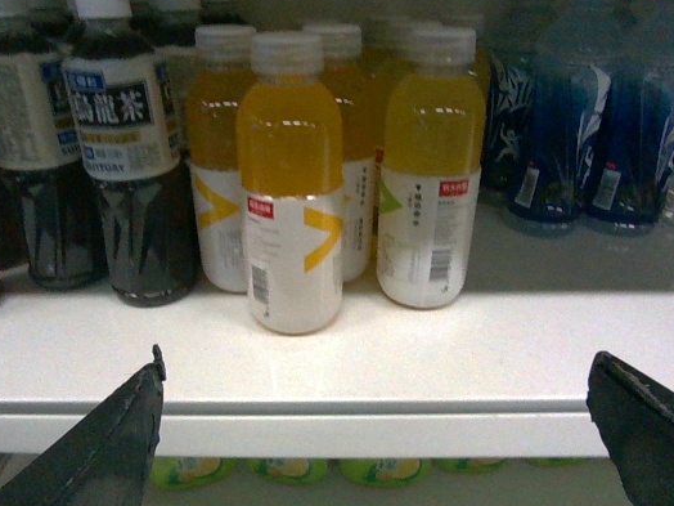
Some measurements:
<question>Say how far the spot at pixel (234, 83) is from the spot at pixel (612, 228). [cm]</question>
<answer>37.2 cm or so.</answer>
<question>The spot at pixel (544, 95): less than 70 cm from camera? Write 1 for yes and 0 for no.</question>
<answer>1</answer>
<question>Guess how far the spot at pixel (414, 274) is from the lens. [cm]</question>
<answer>About 35.5 cm.</answer>
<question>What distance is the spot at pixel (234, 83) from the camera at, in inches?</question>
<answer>About 12.4 in from the camera.</answer>
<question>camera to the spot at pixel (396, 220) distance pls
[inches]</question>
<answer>Roughly 13.4 in.</answer>
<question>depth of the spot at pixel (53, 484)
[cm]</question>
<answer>Close to 6.5 cm.</answer>
